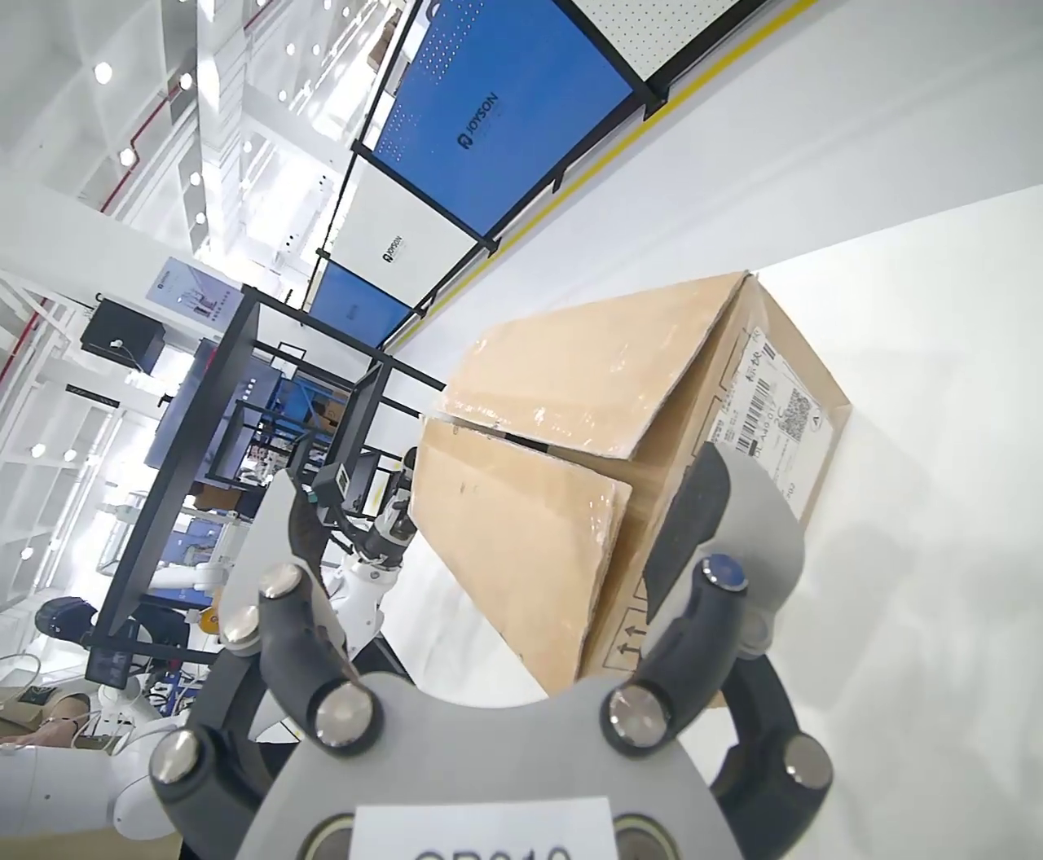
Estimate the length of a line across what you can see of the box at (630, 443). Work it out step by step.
Physical size ≈ 28.1 cm
Endpoints: (459, 582), (786, 318)
Size in pixels = √((786 - 459)² + (582 - 318)²) = 420 px
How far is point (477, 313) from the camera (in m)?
2.83
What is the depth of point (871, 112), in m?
0.95
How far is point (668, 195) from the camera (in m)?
1.57
